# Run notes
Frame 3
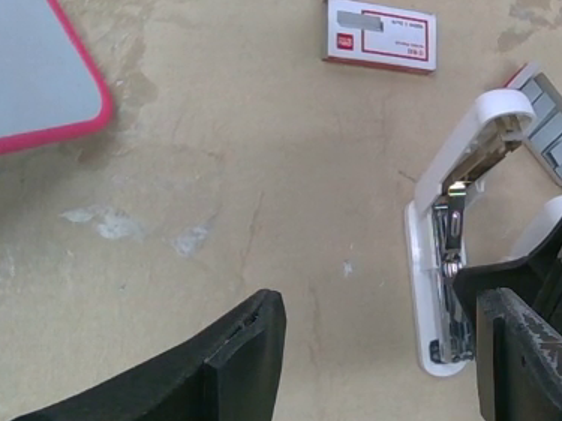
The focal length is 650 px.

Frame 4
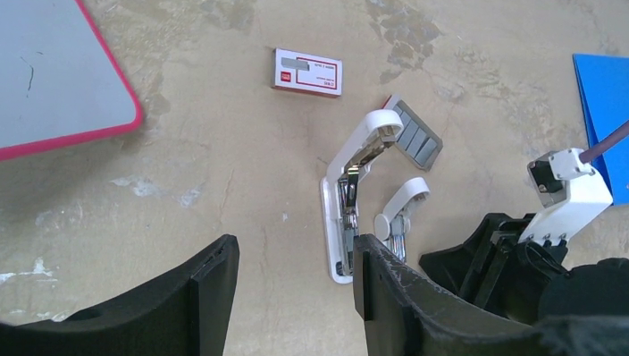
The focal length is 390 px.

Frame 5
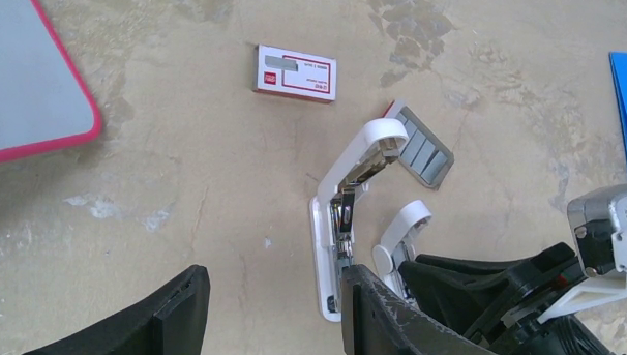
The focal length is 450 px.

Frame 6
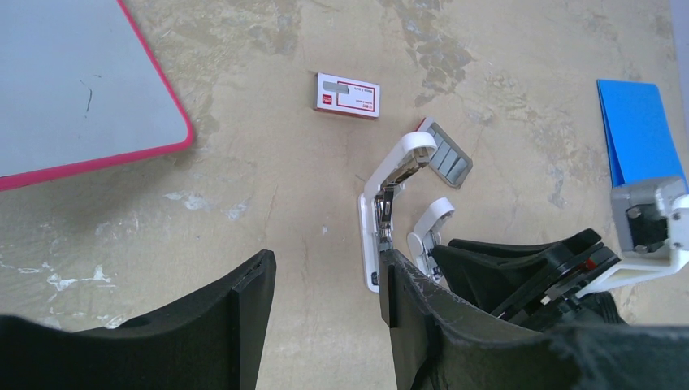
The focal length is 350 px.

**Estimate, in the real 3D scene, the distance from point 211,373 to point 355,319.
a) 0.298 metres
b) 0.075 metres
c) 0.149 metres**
a)

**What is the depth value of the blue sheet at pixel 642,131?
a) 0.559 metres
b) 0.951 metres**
a)

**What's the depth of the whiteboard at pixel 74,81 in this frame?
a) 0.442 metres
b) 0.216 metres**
b)

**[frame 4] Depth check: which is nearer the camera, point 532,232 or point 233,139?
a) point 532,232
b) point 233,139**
a)

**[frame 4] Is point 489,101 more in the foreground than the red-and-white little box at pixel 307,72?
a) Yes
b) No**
b)

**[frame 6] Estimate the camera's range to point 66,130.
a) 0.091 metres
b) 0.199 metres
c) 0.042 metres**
b)

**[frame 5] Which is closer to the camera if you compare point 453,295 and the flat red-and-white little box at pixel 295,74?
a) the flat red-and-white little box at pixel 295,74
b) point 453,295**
b)

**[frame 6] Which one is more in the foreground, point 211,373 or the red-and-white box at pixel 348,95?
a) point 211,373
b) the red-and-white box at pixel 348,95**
a)

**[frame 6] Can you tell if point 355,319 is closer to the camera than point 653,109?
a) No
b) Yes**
b)

